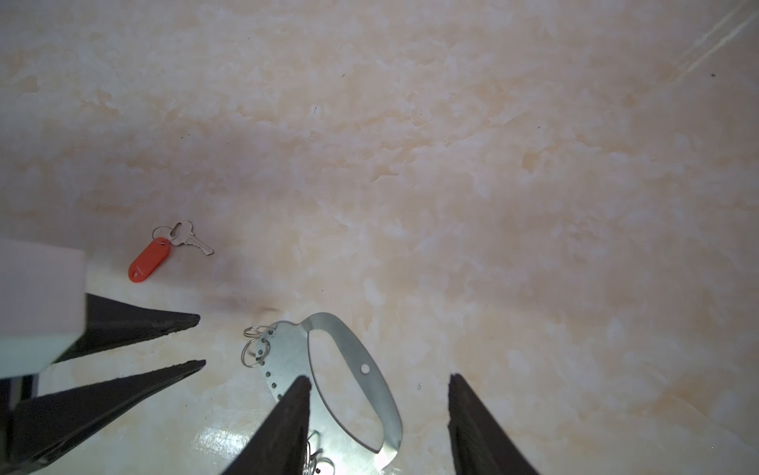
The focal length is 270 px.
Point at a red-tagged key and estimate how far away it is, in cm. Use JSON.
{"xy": [154, 254], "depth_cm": 26.3}
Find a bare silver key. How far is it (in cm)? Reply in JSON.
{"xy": [180, 236], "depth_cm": 26.7}
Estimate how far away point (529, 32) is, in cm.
28.4
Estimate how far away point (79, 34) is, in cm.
34.4
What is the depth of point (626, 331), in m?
0.215
